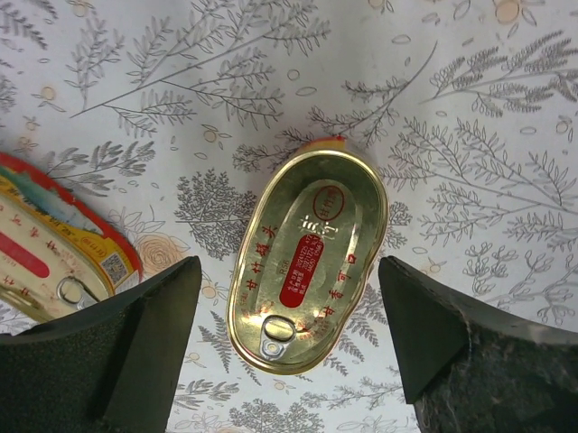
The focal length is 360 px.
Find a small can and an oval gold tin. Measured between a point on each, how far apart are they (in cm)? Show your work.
Small can: pixel (65, 261), depth ≈ 21.8 cm
Oval gold tin: pixel (313, 238), depth ≈ 18.8 cm
Offset in the image plane ≈ 15.3 cm
Depth offset = 21.8 - 18.8 = 3.0 cm
Straight-line distance = √(offset in the image plane² + depth offset²) = √(15.3² + 3.0²) = 15.6 cm
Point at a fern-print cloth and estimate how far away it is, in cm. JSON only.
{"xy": [163, 108], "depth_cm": 21.3}
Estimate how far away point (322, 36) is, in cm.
18.7
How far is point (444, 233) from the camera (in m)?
0.22
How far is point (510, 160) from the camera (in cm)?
19.7
